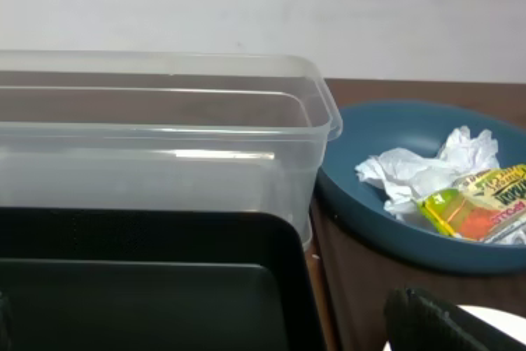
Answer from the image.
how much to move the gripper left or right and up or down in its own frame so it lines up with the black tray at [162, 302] The alignment correction needed for the black tray at [162, 302] in the gripper frame is 0.021 metres to the left and 0.147 metres down.
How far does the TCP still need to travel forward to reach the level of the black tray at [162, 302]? The along-axis distance from the fingertips to the black tray at [162, 302] works out to 0.150 metres.
